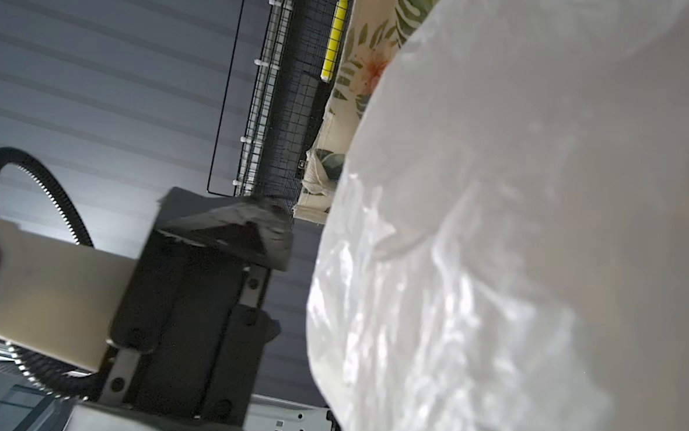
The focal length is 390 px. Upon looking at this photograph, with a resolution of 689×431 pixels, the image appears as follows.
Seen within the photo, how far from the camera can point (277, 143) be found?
0.710 m

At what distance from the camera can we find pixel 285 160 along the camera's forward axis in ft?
2.363

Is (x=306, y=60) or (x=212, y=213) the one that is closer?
(x=212, y=213)

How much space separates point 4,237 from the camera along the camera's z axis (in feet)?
0.554

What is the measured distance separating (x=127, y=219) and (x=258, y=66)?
1.193 feet

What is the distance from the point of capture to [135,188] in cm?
74.4

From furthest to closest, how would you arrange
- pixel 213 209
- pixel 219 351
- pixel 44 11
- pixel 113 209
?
pixel 113 209 > pixel 44 11 > pixel 219 351 > pixel 213 209

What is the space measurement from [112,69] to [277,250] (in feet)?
2.156

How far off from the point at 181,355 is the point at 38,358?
6.0 cm

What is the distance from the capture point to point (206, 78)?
68.8 cm

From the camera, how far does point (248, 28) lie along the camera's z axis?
0.662 meters

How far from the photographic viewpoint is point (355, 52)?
26.9cm

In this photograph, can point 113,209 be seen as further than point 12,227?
Yes

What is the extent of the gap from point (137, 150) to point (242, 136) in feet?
0.626

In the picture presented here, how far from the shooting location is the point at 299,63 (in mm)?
670

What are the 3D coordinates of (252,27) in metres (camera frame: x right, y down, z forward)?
(-0.149, -0.291, 0.661)

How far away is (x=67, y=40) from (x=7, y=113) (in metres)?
0.160

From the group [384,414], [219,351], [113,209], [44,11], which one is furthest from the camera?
[113,209]

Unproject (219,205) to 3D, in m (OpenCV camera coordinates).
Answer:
(-0.048, -0.004, 0.157)

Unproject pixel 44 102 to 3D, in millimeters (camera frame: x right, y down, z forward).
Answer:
(-499, -178, 699)

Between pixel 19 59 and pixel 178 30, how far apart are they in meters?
0.258

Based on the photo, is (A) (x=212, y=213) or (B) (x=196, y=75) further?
(B) (x=196, y=75)

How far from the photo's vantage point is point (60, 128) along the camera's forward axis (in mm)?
712
